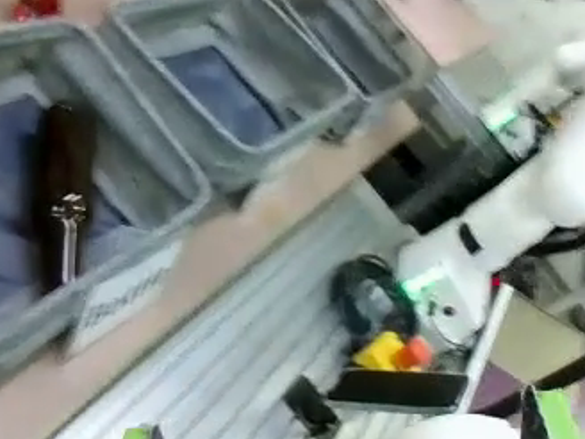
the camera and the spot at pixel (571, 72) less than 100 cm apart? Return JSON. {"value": false}
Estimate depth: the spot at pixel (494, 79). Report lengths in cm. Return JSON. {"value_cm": 256.2}
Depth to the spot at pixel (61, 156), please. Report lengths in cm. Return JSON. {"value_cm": 50.6}
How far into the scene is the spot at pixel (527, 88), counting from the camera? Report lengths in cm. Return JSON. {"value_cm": 199.9}
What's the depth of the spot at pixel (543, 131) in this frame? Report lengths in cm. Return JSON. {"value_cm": 209.3}
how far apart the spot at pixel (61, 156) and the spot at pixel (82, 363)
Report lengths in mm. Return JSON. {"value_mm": 167}
